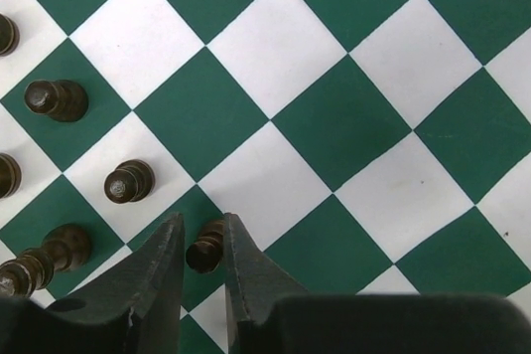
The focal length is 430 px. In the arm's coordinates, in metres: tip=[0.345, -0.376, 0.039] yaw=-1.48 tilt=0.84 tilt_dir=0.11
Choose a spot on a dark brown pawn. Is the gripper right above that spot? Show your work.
Dark brown pawn: pixel (128, 185)
Spot straight below the gripper: (206, 215)
Gap right in the image ~ -0.024 m
Gap up in the image ~ 0.013 m
Image right, in the arm's axes = (cos(yaw), sin(yaw)) = (cos(-1.48), sin(-1.48)) = (0.091, -0.996)
Image up, in the arm's axes = (-sin(yaw), cos(yaw)) = (0.996, 0.091)
Move = gap right * image right + gap up * image up = -0.024 * (0.091, -0.996) + 0.013 * (0.996, 0.091) = (0.011, 0.025) m
New position = tip + move = (0.345, -0.376) + (0.011, 0.025) = (0.356, -0.351) m
Distance to move = sqrt(0.011**2 + 0.025**2) = 0.027 m
Lined up (within 0.02 m)? 0.027 >= 0.02, so no
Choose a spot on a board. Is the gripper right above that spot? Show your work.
Board: pixel (364, 83)
Spot straight below the gripper: (206, 215)
Gap right in the image ~ 0.060 m
Gap up in the image ~ 0.051 m
Image right, in the arm's axes = (cos(yaw), sin(yaw)) = (cos(-1.48), sin(-1.48)) = (0.091, -0.996)
Image up, in the arm's axes = (-sin(yaw), cos(yaw)) = (0.996, 0.091)
Move = gap right * image right + gap up * image up = 0.060 * (0.091, -0.996) + 0.051 * (0.996, 0.091) = (0.056, -0.055) m
New position = tip + move = (0.345, -0.376) + (0.056, -0.055) = (0.401, -0.431) m
Distance to move = sqrt(0.056**2 + (-0.055)**2) = 0.078 m
Lined up (within 0.02 m)? 0.078 >= 0.02, so no
